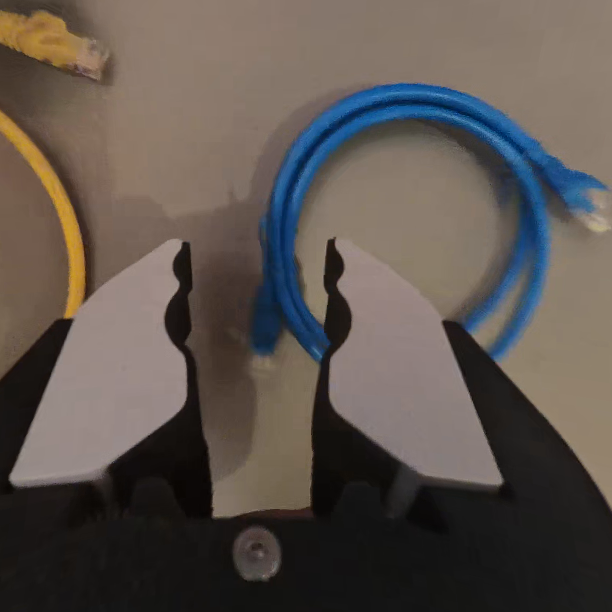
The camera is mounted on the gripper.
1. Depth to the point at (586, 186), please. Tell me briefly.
About 17.3 cm from the camera.
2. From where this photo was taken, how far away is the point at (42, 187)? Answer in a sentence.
The point at (42, 187) sits about 14.9 cm away.
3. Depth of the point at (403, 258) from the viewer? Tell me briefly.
Around 18.7 cm.
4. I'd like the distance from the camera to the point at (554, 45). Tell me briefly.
Maybe 17.5 cm.
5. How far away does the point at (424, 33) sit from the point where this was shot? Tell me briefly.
Depth: 16.3 cm.
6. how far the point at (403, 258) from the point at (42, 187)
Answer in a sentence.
It comes to 15.7 cm.
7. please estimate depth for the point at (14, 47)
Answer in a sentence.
It's roughly 12.9 cm from the lens.
